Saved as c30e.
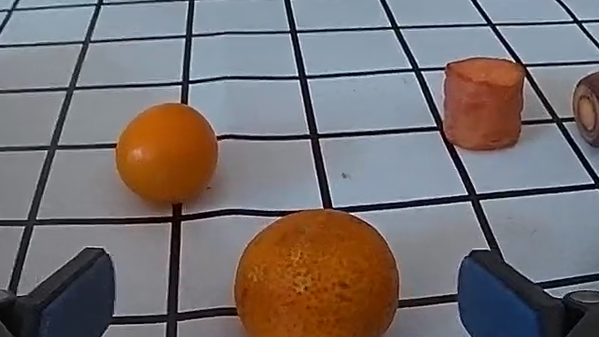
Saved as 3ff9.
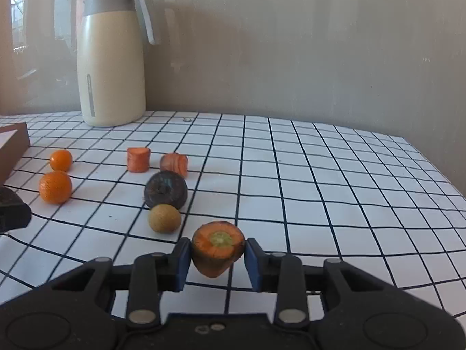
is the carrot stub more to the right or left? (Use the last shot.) Left.
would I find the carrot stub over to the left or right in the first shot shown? Right.
